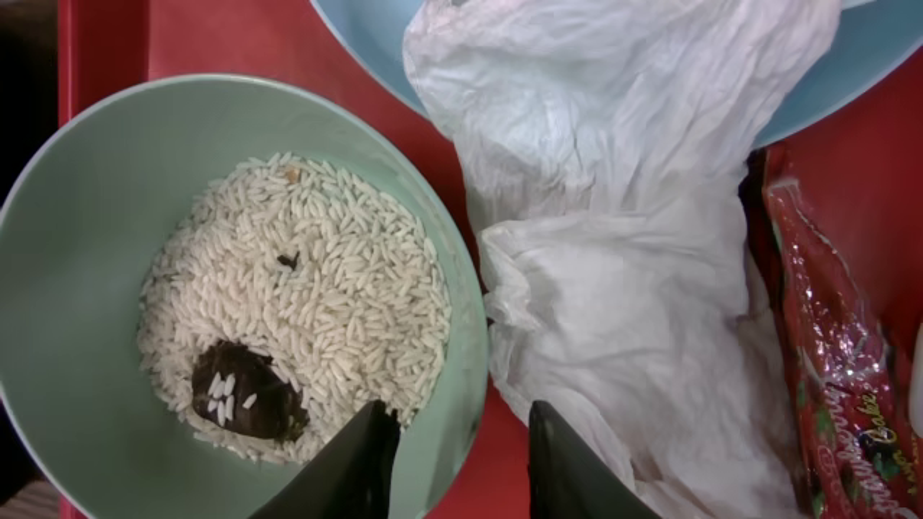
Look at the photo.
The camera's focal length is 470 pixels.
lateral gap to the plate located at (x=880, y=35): Right: 0.105 metres.
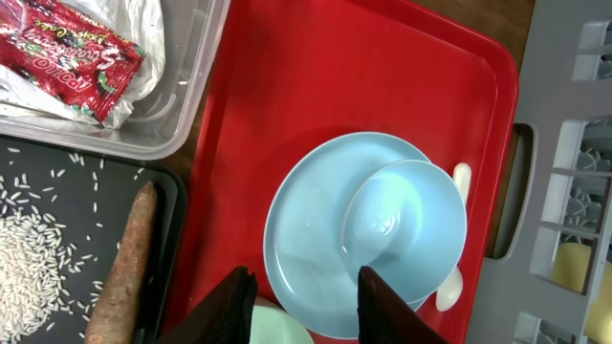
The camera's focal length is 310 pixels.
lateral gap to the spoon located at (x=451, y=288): Right: 0.151 metres.
